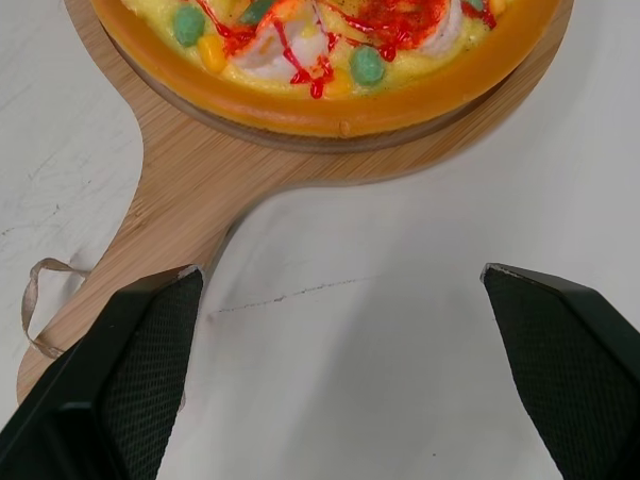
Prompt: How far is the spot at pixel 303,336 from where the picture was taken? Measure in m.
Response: About 0.138 metres from the camera.

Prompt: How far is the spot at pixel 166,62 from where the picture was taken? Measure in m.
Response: About 0.124 metres from the camera.

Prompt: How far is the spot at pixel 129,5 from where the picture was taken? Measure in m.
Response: About 0.127 metres from the camera.

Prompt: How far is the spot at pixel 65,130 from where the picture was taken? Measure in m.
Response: About 0.145 metres from the camera.

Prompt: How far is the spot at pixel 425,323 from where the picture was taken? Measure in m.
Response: About 0.141 metres from the camera.

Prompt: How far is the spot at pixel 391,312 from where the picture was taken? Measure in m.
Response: About 0.141 metres from the camera.

